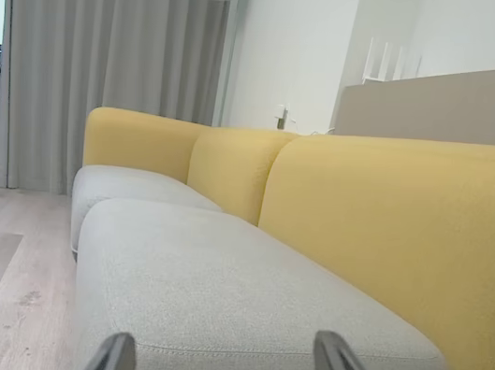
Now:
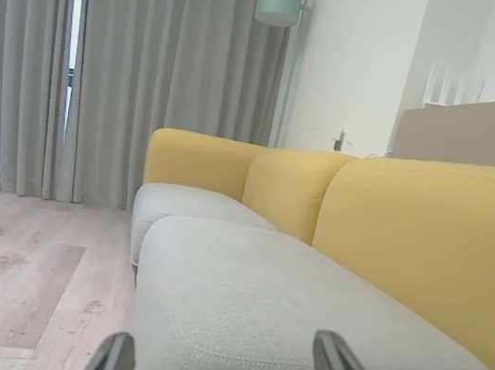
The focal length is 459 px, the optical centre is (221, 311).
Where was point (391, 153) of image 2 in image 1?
[334, 130]
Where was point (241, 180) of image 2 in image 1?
[185, 161]
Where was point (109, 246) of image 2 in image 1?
[48, 233]
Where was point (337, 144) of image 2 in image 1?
[280, 122]
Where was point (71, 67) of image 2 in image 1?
out of view
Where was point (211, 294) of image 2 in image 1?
[150, 281]
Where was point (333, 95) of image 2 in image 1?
[275, 72]
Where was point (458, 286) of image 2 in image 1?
[403, 262]
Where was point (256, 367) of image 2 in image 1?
[199, 357]
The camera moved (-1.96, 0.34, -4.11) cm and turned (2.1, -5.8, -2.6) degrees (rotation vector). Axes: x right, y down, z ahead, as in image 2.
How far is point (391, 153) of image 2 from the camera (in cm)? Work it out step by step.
Same point in image 1: (334, 130)
Lens distortion: small
Corrected for the turn = (334, 130) rotated by (-2.1, 5.8, 2.6) degrees = (391, 150)
Parallax in y = 150 − 153 = -3 px, too small to triangulate
Depth ≈ 184.1 cm
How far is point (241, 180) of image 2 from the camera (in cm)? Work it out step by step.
Same point in image 1: (185, 161)
Lens distortion: small
Corrected for the turn = (185, 161) rotated by (-2.1, 5.8, 2.6) degrees = (238, 179)
Parallax in x = 238 − 241 = -3 px, too small to triangulate
Depth ≈ 270.1 cm
